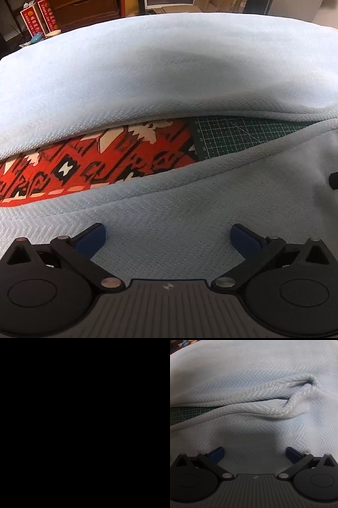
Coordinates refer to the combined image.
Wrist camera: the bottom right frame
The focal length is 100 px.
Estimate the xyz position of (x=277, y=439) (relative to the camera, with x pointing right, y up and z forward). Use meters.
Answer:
(0.032, -0.021, 0.126)

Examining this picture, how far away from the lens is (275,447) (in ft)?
0.414

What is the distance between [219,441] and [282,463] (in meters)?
0.099

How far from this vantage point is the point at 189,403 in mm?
158

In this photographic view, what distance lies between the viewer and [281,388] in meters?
0.129

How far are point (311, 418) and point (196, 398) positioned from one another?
8.07 inches

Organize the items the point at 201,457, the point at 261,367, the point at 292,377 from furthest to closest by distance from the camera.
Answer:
the point at 261,367 → the point at 292,377 → the point at 201,457

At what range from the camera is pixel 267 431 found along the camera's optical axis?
0.424 feet

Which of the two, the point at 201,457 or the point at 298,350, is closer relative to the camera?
the point at 201,457

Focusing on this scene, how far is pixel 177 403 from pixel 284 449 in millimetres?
234

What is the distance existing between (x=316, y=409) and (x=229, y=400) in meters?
0.143

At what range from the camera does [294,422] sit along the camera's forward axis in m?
0.126

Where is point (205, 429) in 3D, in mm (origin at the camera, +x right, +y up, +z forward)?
(-79, -8, 139)

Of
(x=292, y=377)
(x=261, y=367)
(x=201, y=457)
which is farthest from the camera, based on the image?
(x=261, y=367)

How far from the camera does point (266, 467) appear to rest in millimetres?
127

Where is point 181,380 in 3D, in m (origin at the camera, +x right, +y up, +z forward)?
(-0.188, 0.113, 0.172)

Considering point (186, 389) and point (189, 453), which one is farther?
point (186, 389)

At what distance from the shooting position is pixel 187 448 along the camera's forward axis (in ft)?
0.442

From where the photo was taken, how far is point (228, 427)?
0.135 m

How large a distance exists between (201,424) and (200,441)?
29mm

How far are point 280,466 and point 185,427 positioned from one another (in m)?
0.177

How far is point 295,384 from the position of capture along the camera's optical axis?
12.7 centimetres
